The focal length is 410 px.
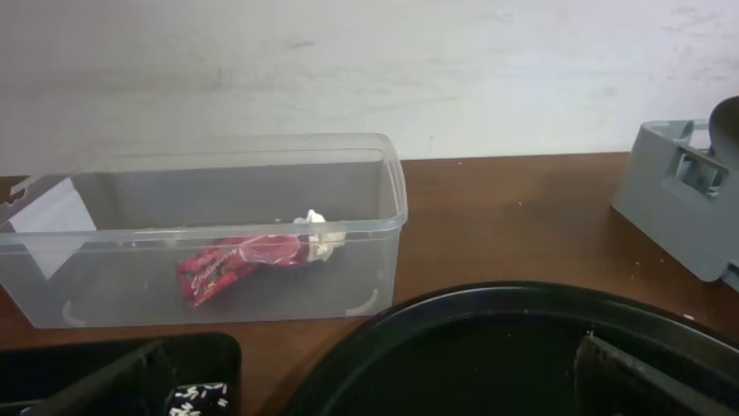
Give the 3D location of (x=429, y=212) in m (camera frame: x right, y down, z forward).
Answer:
(0.071, 0.005, 0.492)

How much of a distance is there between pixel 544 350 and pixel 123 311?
0.322m

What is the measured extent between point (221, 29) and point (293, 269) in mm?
378

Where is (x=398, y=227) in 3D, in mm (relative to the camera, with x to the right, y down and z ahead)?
(20, 14, 285)

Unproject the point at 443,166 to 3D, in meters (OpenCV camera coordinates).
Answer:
(0.109, -0.061, 0.607)

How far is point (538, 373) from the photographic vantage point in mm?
282

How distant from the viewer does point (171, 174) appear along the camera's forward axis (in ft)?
1.460

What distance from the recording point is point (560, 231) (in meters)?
0.453

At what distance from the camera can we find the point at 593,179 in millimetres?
564

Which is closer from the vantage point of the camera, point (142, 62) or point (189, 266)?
point (189, 266)

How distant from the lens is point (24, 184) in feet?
1.104

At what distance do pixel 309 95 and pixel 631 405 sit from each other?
0.554 m

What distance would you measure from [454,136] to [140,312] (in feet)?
1.535

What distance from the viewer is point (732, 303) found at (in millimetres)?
346

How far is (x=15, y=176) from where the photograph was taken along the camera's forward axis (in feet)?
1.956

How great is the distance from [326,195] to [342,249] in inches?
7.11

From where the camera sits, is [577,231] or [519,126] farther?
[519,126]

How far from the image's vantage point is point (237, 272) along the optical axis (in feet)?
0.985

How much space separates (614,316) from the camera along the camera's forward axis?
1.059 ft

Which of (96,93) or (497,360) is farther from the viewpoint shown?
(96,93)

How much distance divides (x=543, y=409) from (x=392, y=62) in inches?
17.85

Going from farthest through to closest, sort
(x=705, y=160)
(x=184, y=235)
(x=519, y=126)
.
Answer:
(x=519, y=126), (x=705, y=160), (x=184, y=235)

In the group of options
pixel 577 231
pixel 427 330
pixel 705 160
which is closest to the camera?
pixel 427 330
